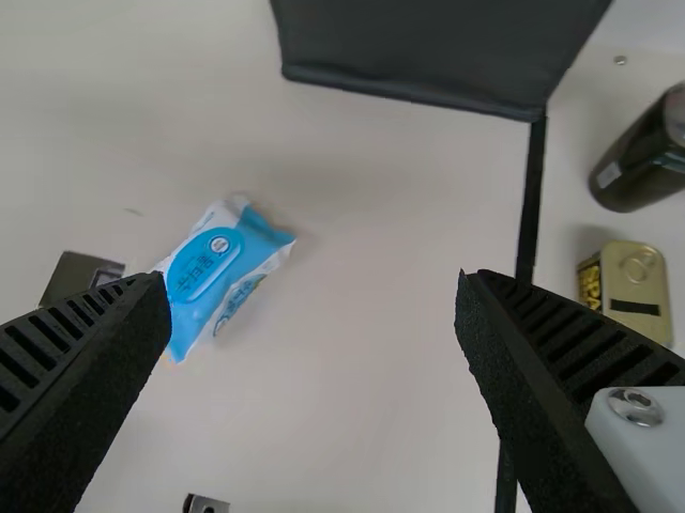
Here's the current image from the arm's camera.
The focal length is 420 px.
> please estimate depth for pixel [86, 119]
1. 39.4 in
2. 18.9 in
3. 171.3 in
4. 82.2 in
2. 18.9 in
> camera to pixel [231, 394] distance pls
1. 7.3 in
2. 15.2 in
2. 15.2 in
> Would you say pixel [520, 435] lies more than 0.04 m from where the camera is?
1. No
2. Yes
2. Yes
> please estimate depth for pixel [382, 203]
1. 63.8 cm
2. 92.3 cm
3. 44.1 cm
3. 44.1 cm
